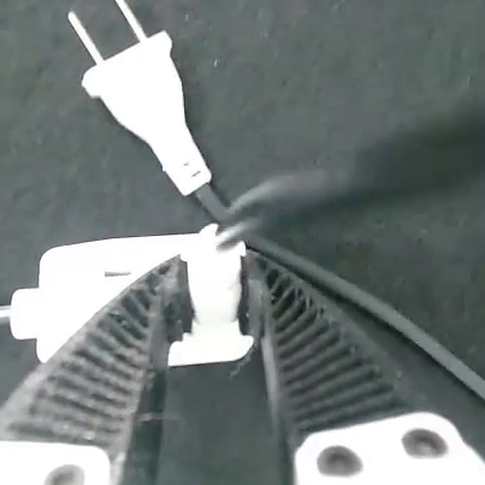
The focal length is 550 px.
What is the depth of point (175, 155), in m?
0.141
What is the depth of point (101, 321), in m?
0.103
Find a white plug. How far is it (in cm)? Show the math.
Location: (136, 81)
Endpoints: (107, 105), (181, 83)
Apparent size = √((181 - 107)² + (105 - 83)²) = 77 px
Real size ≈ 2.0 cm
Distance from the camera = focal length × real size / apparent size = 550 × 2.0 / 77 = 14.3 cm
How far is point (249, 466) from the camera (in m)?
0.145
